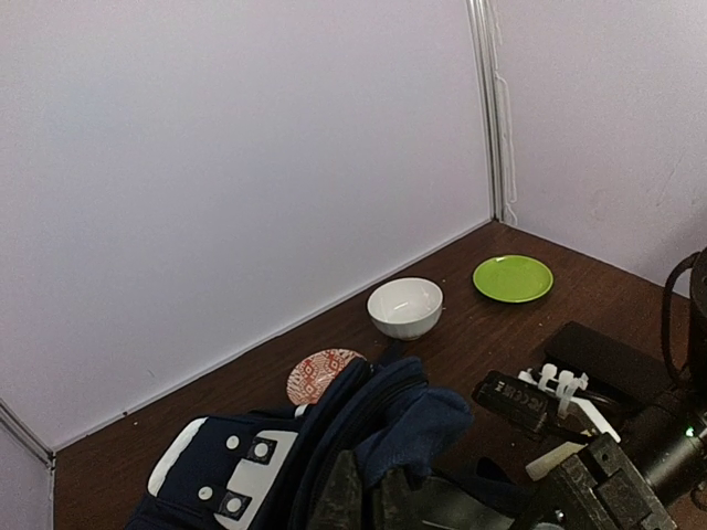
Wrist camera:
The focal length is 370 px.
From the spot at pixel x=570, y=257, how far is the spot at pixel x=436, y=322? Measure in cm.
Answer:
Estimated: 35.8 cm.
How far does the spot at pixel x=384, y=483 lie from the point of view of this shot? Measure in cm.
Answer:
7.6 cm, roughly.
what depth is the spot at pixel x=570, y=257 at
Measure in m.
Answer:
Around 0.696 m.
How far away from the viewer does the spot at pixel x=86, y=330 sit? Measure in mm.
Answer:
That's 497 mm.
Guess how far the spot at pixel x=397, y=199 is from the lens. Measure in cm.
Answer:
The depth is 75.2 cm.
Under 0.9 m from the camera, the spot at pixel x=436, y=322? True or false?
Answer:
True.
